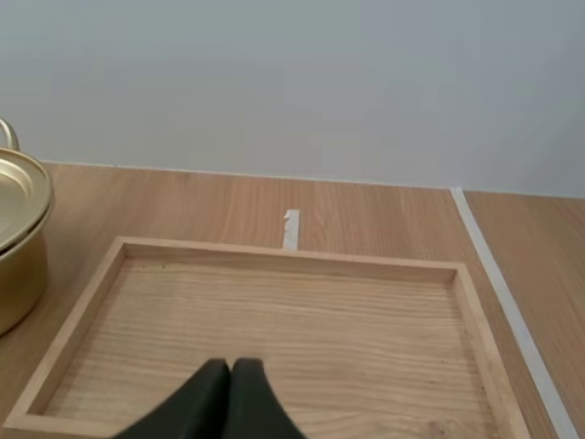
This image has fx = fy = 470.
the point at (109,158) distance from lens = 483 millimeters
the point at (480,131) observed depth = 447 millimeters
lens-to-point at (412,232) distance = 415 millimeters
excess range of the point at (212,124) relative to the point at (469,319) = 153 millimeters
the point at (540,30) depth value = 398 millimeters
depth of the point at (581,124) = 439 millimeters
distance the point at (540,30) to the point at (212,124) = 295 millimeters
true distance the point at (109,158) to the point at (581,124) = 457 millimeters
